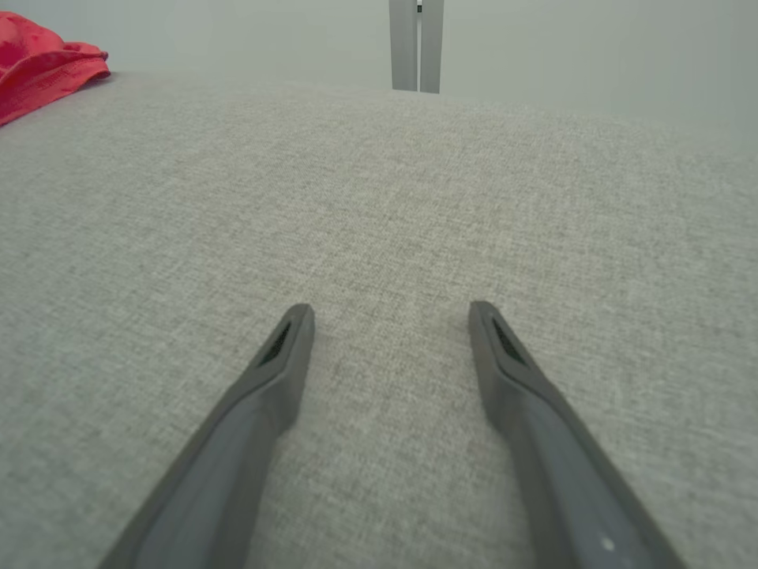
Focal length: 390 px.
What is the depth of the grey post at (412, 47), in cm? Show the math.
True size ≈ 7.4 cm
Edge pixels: (390, 47), (441, 47)
Size in pixels = 441 - 390 = 51 px
Distance = focal length · true size / size in pixels = 390 · 7.4 / 51 = 56.6 cm
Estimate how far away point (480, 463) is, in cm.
8.0
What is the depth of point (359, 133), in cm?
19.0
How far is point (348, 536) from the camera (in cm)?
7.3
